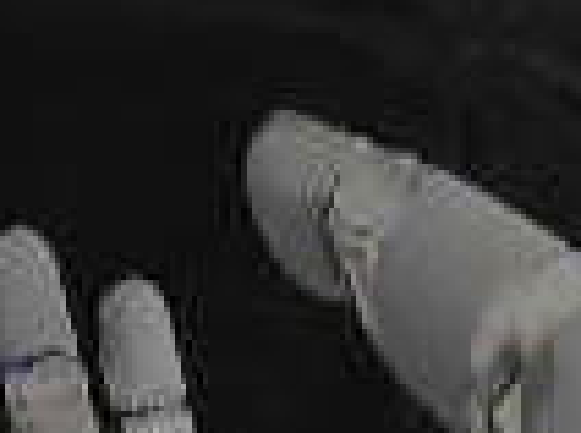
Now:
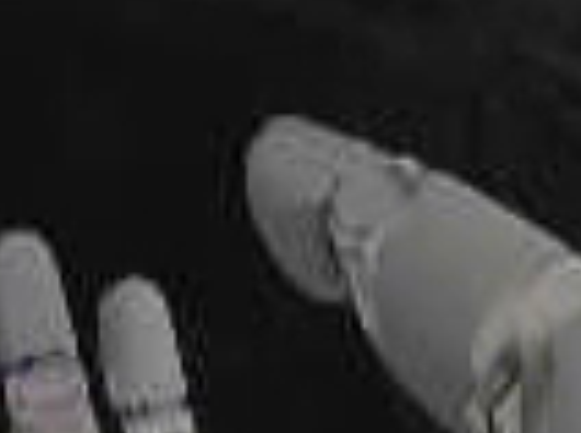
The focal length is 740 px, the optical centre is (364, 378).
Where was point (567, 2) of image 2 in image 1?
[560, 6]
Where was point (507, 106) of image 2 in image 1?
[500, 112]
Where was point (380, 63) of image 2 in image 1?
[374, 70]
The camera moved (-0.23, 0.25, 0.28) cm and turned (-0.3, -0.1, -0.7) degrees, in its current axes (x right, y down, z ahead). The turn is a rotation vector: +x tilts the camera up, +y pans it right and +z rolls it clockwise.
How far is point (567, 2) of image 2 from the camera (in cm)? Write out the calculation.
Same point in image 1: (560, 6)
Lens distortion: too large to triangulate
Depth by eye ≈ 108.6 cm
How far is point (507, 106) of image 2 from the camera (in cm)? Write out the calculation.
Same point in image 1: (500, 112)
Lens distortion: too large to triangulate
Depth by eye ≈ 94.8 cm
